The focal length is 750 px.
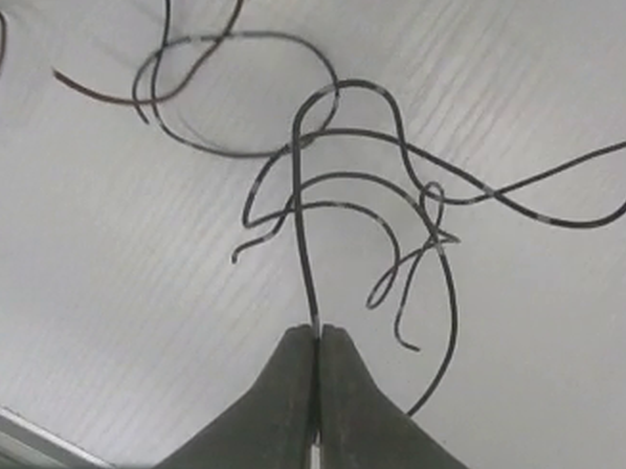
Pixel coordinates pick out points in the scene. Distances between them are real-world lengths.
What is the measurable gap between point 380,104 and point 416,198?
36 millimetres

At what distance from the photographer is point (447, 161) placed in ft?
0.87

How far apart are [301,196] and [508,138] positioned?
0.248ft

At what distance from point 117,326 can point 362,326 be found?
9.5 centimetres

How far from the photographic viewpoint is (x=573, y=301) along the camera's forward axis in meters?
0.28

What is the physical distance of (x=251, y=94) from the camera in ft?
0.85

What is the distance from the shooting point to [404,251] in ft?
0.91

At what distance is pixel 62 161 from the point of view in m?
0.27

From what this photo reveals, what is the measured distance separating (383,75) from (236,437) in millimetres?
189

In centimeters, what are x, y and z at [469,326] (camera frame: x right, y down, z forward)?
(6.0, 3.5, 28.4)

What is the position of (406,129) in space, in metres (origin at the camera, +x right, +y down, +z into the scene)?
(0.033, -0.036, 0.262)

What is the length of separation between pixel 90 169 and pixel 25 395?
0.10 meters

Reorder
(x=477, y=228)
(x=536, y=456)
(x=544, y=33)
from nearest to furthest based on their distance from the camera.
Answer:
(x=544, y=33) < (x=477, y=228) < (x=536, y=456)

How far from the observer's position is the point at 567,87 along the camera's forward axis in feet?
0.84

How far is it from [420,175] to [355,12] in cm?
6.0

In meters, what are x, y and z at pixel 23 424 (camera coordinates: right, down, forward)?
(-0.119, 0.078, 0.304)

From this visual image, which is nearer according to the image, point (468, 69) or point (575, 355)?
point (468, 69)

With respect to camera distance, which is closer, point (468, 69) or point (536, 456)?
point (468, 69)

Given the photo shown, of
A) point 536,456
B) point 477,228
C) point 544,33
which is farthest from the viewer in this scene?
point 536,456

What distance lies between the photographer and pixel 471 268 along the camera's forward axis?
0.28 metres

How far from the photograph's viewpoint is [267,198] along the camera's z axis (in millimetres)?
271

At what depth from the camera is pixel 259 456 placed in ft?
0.27
